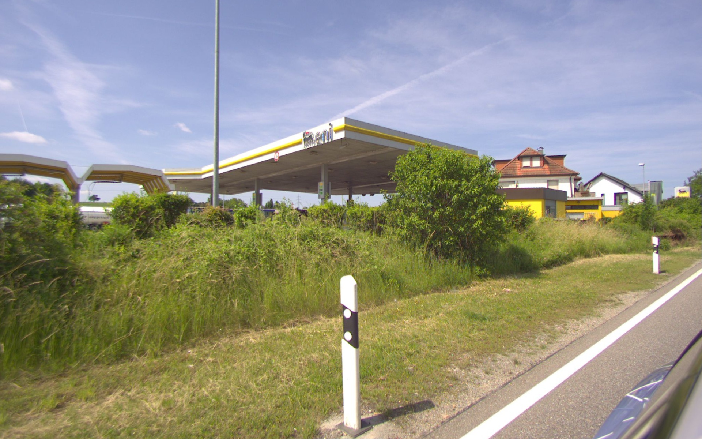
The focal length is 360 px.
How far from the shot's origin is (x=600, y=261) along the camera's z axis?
1276cm

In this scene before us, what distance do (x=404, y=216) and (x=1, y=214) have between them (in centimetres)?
725

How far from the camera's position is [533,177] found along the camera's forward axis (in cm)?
4162

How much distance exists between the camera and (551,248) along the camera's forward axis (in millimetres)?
11688

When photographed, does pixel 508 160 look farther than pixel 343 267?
Yes

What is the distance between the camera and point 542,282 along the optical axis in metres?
8.79

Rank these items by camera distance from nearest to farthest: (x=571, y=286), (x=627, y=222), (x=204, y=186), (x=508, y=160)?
(x=571, y=286) < (x=627, y=222) < (x=204, y=186) < (x=508, y=160)

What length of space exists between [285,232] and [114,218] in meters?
3.14

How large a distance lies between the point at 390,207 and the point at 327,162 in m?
15.4

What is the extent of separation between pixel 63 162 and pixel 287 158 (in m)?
12.4

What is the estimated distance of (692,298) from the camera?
702 centimetres

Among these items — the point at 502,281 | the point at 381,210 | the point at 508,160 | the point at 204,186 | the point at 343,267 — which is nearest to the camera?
the point at 343,267

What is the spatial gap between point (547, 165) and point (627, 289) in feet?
127

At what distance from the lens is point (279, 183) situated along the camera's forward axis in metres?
38.5

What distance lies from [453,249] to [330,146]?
40.8ft

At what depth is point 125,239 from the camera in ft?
19.3

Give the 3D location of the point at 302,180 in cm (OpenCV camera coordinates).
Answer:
(-433, -331, 3620)

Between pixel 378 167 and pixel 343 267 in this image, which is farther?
pixel 378 167

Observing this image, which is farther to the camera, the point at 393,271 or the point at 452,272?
the point at 452,272

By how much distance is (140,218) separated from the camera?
6790 mm

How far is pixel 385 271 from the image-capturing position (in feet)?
24.3

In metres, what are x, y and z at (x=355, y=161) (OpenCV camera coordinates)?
(0.63, -3.59, 25.19)

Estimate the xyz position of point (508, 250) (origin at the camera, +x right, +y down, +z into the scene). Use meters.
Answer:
(4.84, 1.02, 10.86)
